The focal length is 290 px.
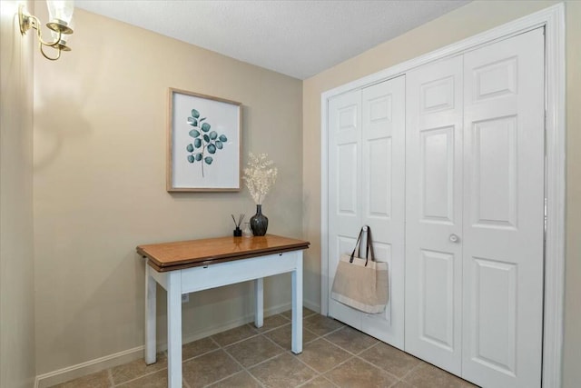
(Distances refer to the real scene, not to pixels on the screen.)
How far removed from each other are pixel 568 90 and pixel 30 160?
9.40ft

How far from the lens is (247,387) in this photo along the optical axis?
5.74 ft

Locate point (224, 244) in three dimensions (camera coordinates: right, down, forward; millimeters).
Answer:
(-460, 356, 2012)

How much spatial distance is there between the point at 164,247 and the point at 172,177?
0.54 metres

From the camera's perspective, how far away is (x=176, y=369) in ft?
5.09

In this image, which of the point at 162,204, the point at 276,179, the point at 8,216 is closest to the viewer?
the point at 8,216

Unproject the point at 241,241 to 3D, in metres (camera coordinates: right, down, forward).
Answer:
(-0.36, 0.35, 2.16)

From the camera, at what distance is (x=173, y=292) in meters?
1.54

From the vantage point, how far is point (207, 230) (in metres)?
2.35

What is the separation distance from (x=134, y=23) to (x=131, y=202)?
124 cm

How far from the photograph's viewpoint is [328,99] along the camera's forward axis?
9.03 ft

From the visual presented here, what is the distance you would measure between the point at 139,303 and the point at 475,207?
2.33m

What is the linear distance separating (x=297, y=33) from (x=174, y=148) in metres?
1.25

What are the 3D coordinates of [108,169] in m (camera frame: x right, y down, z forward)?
(-1.22, -0.16, 1.93)

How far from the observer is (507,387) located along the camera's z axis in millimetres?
1637

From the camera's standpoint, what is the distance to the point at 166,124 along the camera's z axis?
6.99 feet

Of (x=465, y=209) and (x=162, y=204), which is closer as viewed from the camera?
(x=465, y=209)

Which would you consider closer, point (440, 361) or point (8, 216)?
point (8, 216)

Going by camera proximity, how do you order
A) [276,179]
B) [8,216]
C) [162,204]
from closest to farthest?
1. [8,216]
2. [162,204]
3. [276,179]

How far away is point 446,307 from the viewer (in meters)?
1.90

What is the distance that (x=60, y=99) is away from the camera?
69.3 inches

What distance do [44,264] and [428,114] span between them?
2.64m
